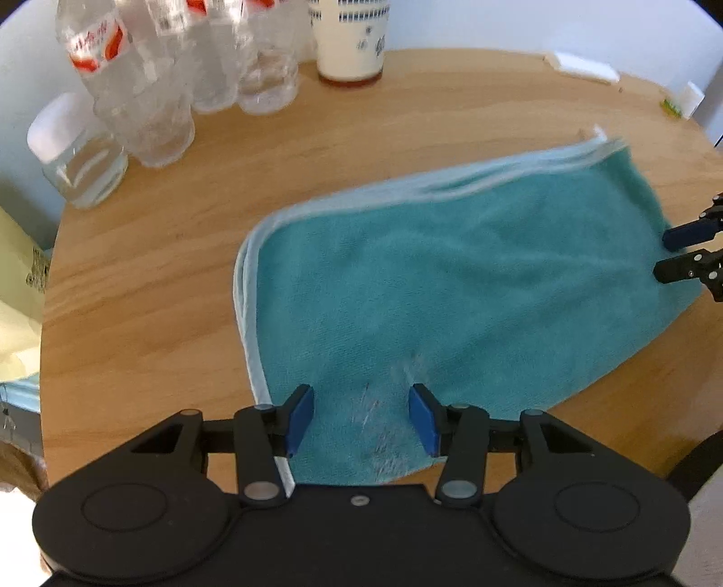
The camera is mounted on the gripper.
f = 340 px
Between the point at column 603, row 77 and the point at column 596, row 309, the object deeper in the scene is the point at column 603, row 77.
The distance from the camera to the point at column 299, row 203 is 22.9 cm.
As the crow flies, the point at column 100, row 248 to the point at column 596, row 309 is 39.5 cm.
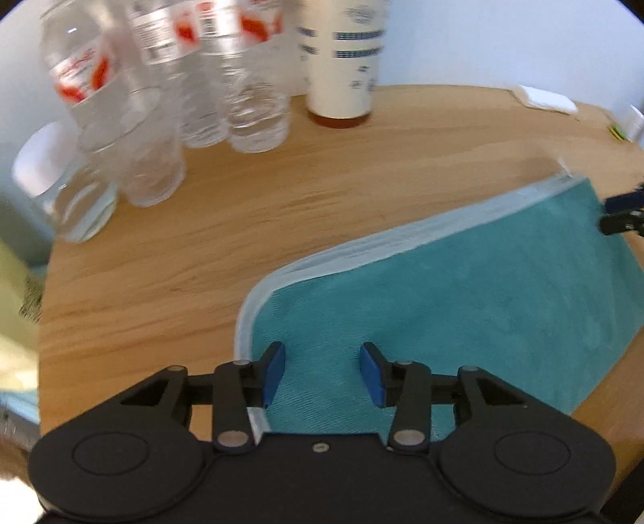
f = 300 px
Between the point at column 464, row 482 and the point at column 406, row 95, the object deeper in the scene is the point at column 406, row 95.
The distance from the camera to the point at column 454, row 358 is 16.9 cm.
As the crow flies, the point at column 454, row 358 to the point at column 490, row 75 is 38.3 cm.
